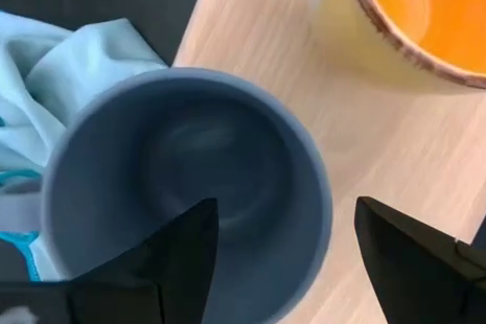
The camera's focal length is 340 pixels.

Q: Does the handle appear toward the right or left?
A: left
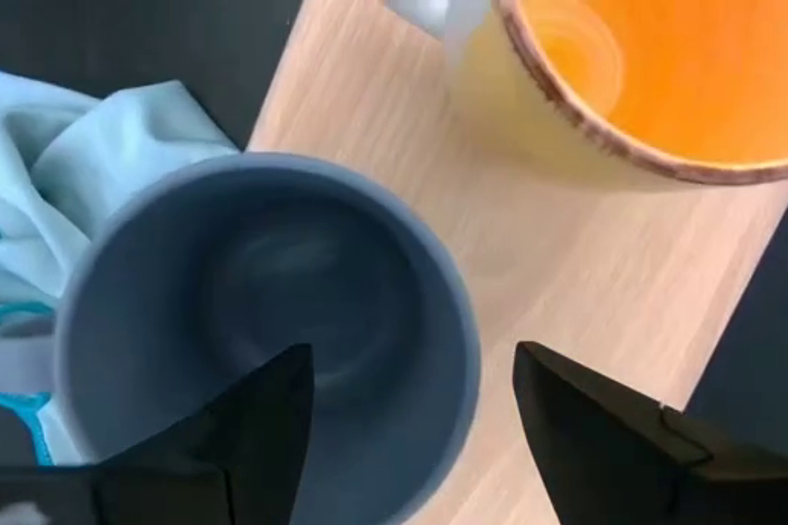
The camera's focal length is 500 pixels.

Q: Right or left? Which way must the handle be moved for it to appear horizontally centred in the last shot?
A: right
